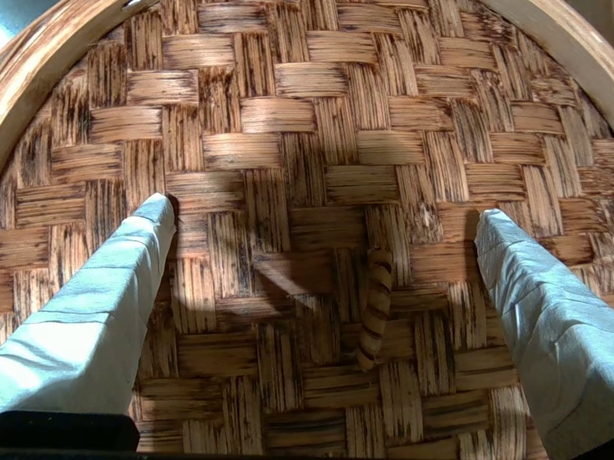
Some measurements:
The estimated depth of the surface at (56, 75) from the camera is 134 millimetres.
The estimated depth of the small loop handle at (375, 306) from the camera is 133 millimetres.
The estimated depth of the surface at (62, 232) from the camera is 128 millimetres.
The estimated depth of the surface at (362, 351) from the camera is 132 millimetres.
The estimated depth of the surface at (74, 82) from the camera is 137 millimetres.
